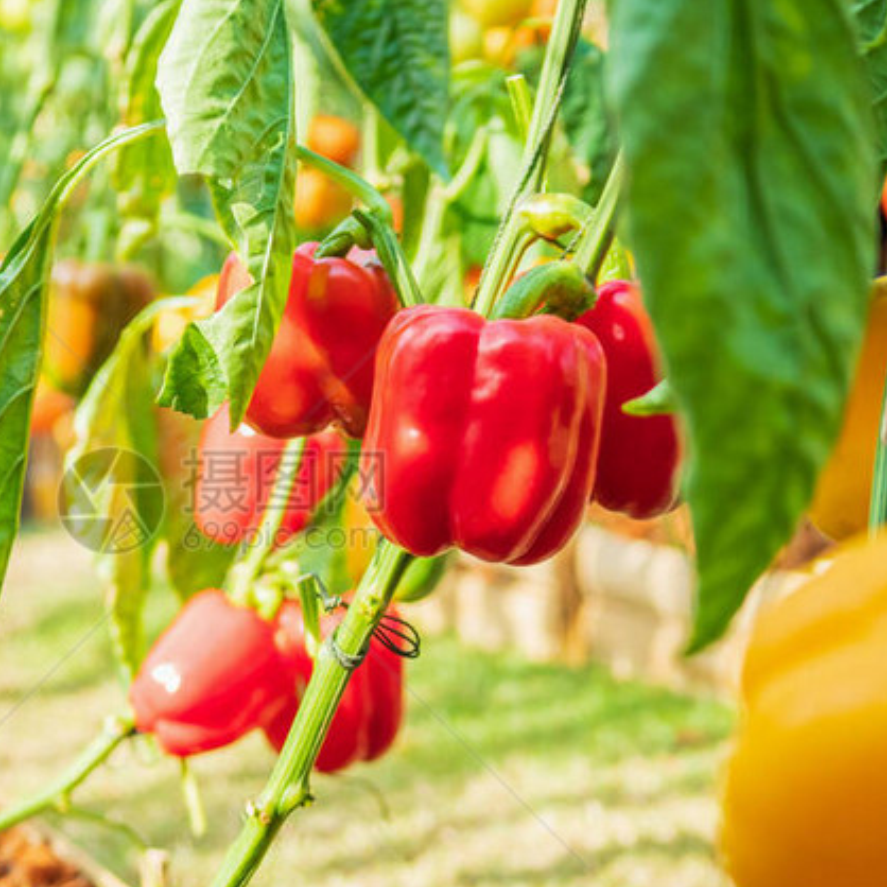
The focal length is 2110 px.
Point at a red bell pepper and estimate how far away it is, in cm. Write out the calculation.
Pixel: (482, 433)
Edges: (442, 552), (514, 319)
Apparent size = sqrt((514 - 442)^2 + (552 - 319)^2) = 244 px
Actual size ≈ 7.8 cm
Depth = focal length * actual size / apparent size = 2110 * 7.8 / 244 = 67.5 cm
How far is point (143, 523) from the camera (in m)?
0.95
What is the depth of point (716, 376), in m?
0.48
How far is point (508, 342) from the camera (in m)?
0.66
